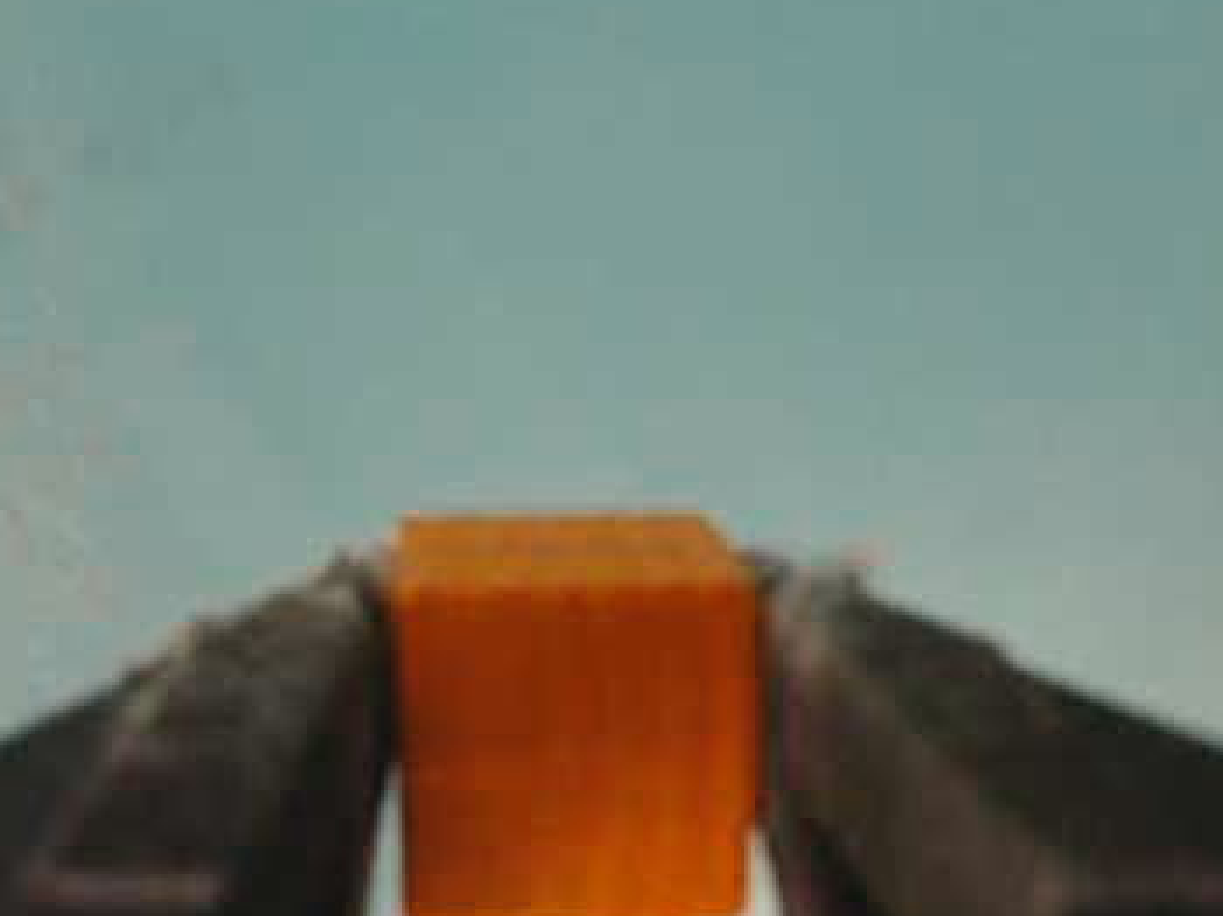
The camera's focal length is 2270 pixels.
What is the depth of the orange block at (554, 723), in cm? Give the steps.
Physical size ≈ 2.2 cm
Opposite edges: (403, 723), (760, 723)
Apparent size = 760 - 403 = 357 px
Depth = focal length × physical size / apparent size = 2270 × 2.2 / 357 = 14.0 cm
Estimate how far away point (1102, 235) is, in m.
0.363
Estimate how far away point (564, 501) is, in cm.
36.0
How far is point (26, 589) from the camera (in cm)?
35.4
